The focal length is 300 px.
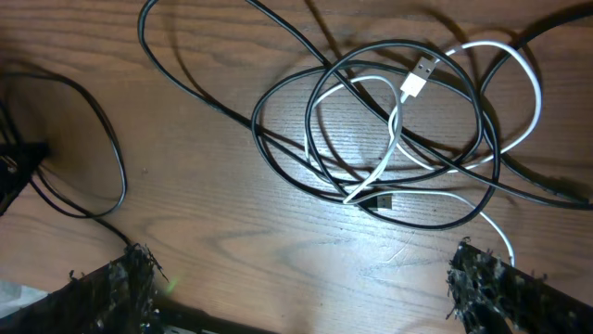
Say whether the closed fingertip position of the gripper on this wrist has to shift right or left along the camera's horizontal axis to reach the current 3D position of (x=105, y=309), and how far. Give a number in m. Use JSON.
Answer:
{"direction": "left", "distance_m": 0.047}

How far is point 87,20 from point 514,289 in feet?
1.245

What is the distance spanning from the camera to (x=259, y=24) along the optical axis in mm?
243

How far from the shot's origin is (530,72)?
0.197m

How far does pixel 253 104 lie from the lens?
280 mm

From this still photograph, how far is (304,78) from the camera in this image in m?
0.253

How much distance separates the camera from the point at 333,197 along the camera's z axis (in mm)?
301

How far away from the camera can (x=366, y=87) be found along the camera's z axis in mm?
242

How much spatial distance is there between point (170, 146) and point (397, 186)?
24.4cm

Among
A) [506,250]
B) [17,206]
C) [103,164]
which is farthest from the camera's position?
[17,206]

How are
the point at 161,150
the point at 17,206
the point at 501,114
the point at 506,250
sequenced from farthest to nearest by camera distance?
the point at 17,206, the point at 161,150, the point at 506,250, the point at 501,114

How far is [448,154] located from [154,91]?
0.938ft

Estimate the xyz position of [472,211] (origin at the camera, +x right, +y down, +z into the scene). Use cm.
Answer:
(15.6, 4.0, 26.2)

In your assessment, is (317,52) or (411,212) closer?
(317,52)

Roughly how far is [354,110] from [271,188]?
123mm

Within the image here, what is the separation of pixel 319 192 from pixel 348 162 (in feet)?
0.153

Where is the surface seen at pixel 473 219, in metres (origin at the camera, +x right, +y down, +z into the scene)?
(0.159, 0.048, 0.265)

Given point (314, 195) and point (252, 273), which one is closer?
point (314, 195)

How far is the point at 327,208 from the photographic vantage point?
1.016 feet

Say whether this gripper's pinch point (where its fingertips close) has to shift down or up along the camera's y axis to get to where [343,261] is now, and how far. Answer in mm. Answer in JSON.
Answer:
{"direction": "down", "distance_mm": 72}

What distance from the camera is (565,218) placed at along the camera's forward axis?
0.787 ft

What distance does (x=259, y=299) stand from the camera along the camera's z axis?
0.421 meters

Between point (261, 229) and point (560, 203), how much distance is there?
277 mm

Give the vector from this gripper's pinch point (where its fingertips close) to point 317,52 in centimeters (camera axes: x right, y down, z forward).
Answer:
(1.9, -12.3, 13.9)

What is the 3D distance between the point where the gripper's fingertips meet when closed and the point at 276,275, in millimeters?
310

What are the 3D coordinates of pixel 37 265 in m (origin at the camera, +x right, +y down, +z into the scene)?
(-0.516, 0.201, 0.599)
